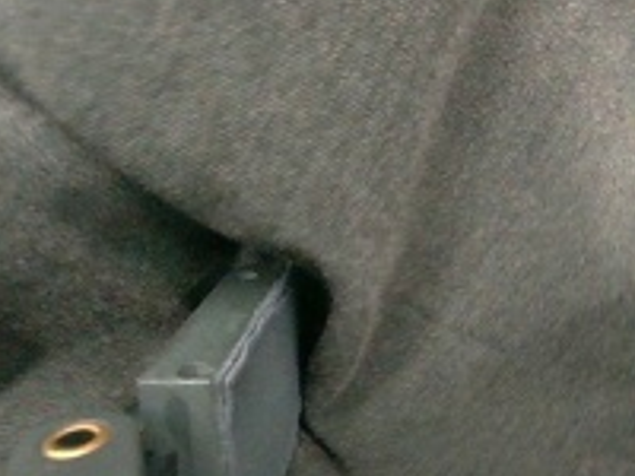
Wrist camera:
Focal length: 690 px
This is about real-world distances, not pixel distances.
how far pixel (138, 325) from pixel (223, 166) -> 2.5 cm
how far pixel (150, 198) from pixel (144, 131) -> 1.0 cm
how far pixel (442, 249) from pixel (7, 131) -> 6.0 cm
